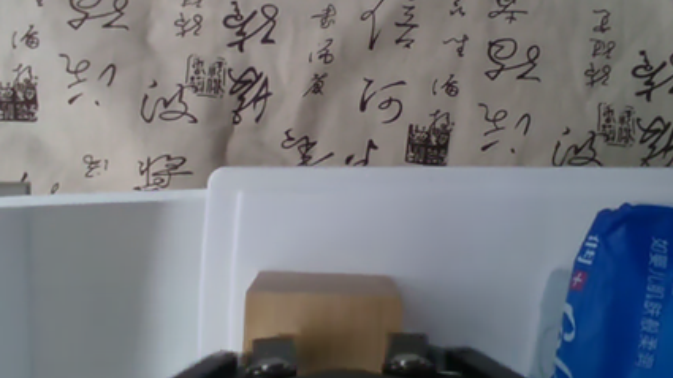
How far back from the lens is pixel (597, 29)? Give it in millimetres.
528
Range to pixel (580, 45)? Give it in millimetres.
527
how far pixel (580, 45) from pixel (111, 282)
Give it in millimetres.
367
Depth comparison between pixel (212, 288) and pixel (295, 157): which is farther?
pixel (295, 157)
